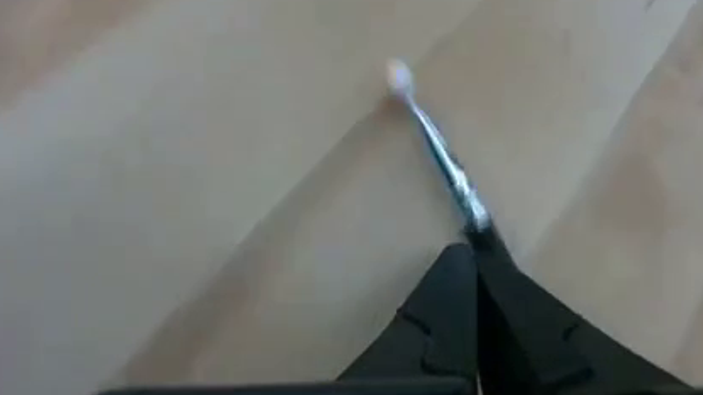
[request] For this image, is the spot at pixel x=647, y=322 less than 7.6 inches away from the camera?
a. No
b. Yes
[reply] b. Yes
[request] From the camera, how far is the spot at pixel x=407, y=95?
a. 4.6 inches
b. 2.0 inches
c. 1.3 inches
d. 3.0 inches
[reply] a. 4.6 inches
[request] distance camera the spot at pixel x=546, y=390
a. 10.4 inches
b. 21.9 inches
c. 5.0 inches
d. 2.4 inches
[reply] d. 2.4 inches
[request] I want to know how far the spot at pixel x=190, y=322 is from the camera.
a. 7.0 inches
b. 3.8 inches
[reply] b. 3.8 inches
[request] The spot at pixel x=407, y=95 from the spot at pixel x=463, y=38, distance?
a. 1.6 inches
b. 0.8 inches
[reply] b. 0.8 inches
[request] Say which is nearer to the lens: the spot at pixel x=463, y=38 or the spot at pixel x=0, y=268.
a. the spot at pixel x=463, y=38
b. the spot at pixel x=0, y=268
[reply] b. the spot at pixel x=0, y=268
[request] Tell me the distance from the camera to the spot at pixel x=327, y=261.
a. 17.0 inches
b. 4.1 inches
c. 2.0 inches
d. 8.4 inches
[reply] b. 4.1 inches
